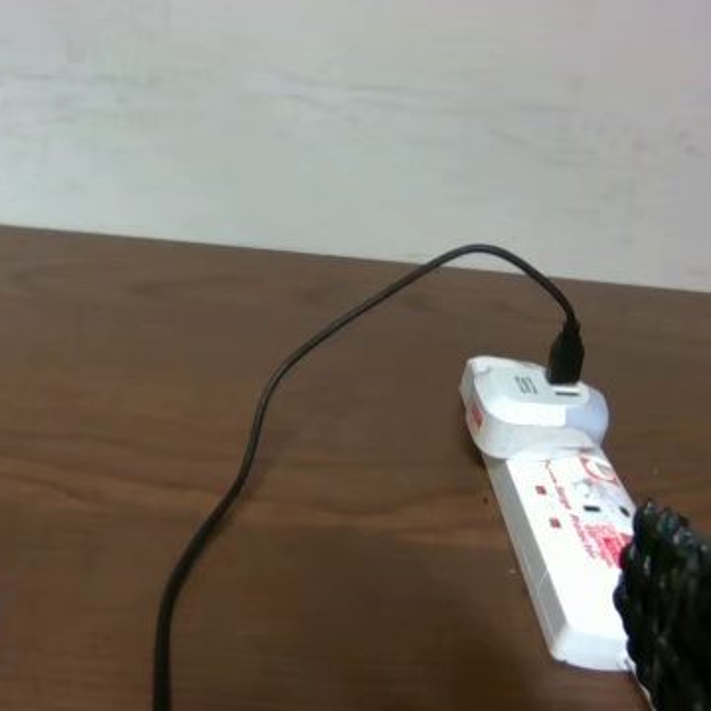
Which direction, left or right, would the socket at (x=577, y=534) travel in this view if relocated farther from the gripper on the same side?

right

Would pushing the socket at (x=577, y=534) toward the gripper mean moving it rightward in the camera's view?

no

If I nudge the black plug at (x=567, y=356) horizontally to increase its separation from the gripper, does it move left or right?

right

